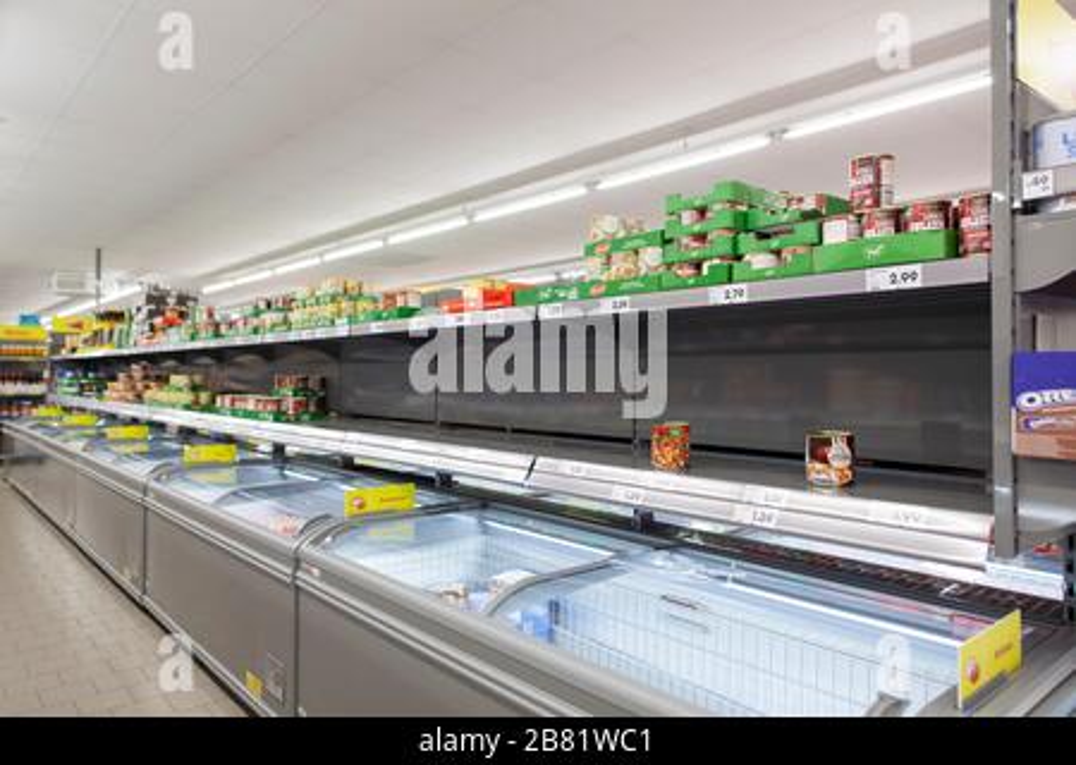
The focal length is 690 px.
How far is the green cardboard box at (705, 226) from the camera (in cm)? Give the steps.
Edge pixels: (664, 227), (745, 219)
Actual size ≈ 18.8 cm
Size in pixels = √((745 − 664)² + (227 − 219)²) = 81 px
Distance from the camera = focal length × actual size / size in pixels = 690 × 18.8 / 81 = 160.1 cm
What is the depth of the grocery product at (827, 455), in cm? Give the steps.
Edge pixels: (829, 429), (829, 487)
Actual size ≈ 13.1 cm
Size in pixels = 487 − 429 = 58 px
Distance from the camera = focal length × actual size / size in pixels = 690 × 13.1 / 58 = 155.8 cm
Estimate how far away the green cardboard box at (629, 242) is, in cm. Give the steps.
Edge pixels: (584, 250), (664, 236)
Actual size ≈ 21.5 cm
Size in pixels = √((664 − 584)² + (250 − 236)²) = 81 px
Distance from the camera = focal length × actual size / size in pixels = 690 × 21.5 / 81 = 183.1 cm
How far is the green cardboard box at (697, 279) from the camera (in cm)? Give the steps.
Edge pixels: (661, 281), (732, 271)
Actual size ≈ 16.6 cm
Size in pixels = √((732 − 661)² + (281 − 271)²) = 72 px
Distance from the camera = focal length × actual size / size in pixels = 690 × 16.6 / 72 = 159.1 cm
